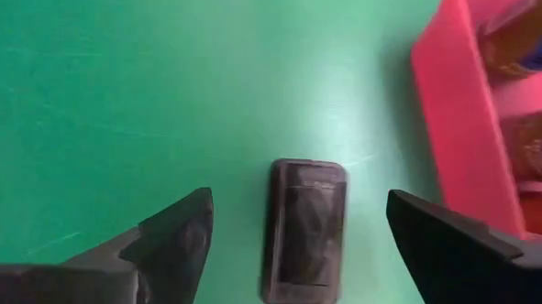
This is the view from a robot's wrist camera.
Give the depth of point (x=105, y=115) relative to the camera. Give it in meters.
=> 0.207 m.
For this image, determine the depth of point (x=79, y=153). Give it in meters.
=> 0.205 m.
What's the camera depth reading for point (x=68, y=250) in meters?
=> 0.201 m.
